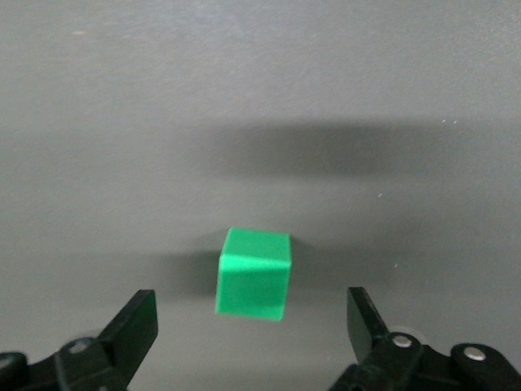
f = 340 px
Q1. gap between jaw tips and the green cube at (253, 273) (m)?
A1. 0.018m

